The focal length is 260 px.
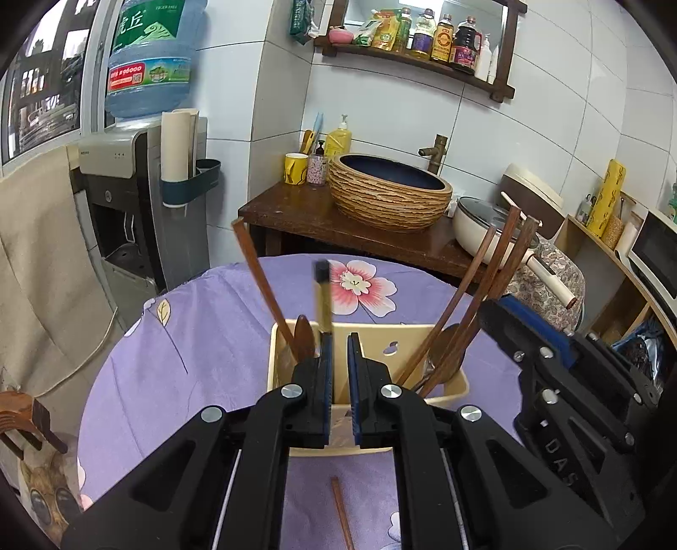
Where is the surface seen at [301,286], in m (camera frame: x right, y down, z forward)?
(-0.063, 0.022, 0.445)

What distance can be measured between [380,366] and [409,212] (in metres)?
0.592

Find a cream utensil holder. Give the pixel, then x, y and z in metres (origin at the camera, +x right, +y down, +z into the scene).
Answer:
(423, 334), at (0.074, 0.053, 0.212)

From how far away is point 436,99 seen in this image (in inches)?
30.27

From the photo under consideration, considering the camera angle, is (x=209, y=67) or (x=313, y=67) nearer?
(x=209, y=67)

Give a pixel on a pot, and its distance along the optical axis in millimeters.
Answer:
(478,224), 592 millimeters

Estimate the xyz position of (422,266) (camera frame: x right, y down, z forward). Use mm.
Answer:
(216, -18, 648)

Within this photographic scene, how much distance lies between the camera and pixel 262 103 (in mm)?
595

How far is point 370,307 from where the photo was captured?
1.435ft

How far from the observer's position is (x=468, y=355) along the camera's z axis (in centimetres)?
37.7

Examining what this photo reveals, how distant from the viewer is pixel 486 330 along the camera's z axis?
11.7 cm

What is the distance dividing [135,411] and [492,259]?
0.387 metres

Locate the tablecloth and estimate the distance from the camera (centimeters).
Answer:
[169,360], 27.8 centimeters

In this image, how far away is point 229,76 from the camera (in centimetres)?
51.1

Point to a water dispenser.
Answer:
(123, 191)

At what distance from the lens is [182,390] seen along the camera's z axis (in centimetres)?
25.3

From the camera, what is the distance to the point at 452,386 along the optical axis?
178 mm

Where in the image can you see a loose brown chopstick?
(341, 512)

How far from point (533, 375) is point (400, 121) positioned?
1.009 metres

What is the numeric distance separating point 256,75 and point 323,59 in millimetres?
428

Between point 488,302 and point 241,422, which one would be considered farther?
point 488,302

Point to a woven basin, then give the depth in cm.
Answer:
(389, 191), 59.9 cm

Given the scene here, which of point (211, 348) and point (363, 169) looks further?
point (363, 169)
